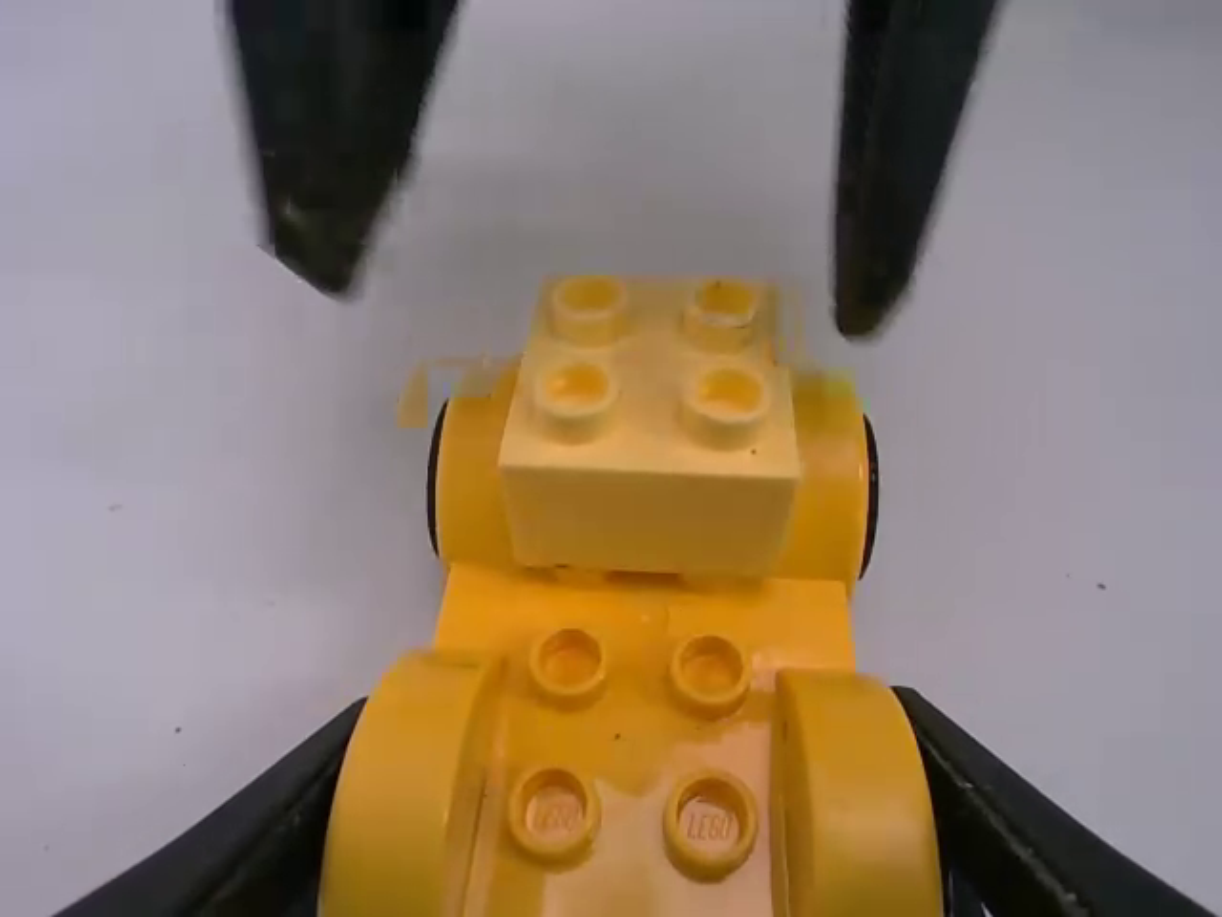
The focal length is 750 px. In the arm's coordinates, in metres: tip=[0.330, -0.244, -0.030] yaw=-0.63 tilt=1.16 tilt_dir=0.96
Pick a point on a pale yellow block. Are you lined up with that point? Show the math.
Pale yellow block: pixel (650, 503)
Where the gripper would land if lowered vertically: (631, 736)
Error right in the image ≈ 0.003 m
Error up in the image ≈ 0.016 m
Image right, in the arm's axes = (cos(yaw), sin(yaw)) = (cos(-0.63), sin(-0.63)) = (0.808, -0.589)
Image up, in the arm's axes = (-sin(yaw), cos(yaw)) = (0.589, 0.808)
Move = error right * image right + error up * image up = 0.003 * (0.808, -0.589) + 0.016 * (0.589, 0.808) = (0.012, 0.011) m
Goal = tip + move = (0.330, -0.244) + (0.012, 0.011) = (0.342, -0.233) m
Length of the move = sqrt(0.012^2 + 0.011^2) = 0.016 m
Lined up (within 0.02 m)? 0.016 < 0.02, so yes
